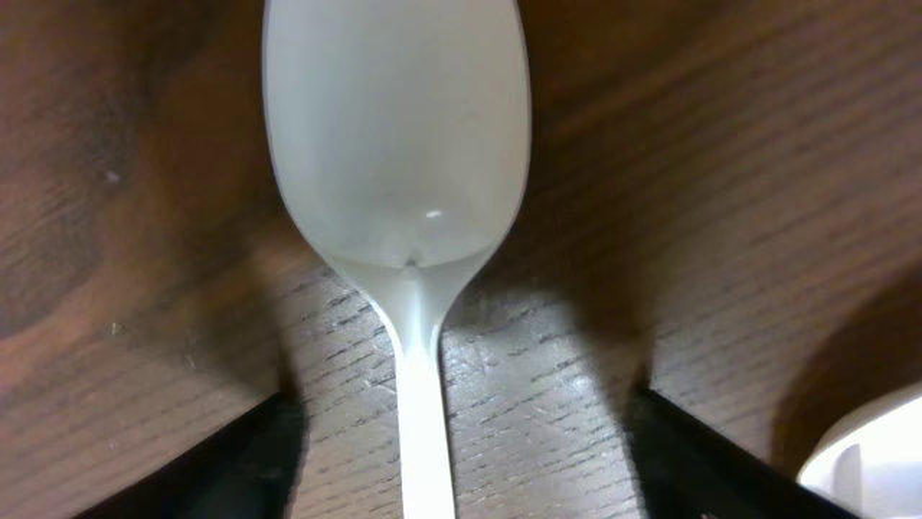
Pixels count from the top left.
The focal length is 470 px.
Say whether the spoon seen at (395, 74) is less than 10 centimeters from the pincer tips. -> Yes
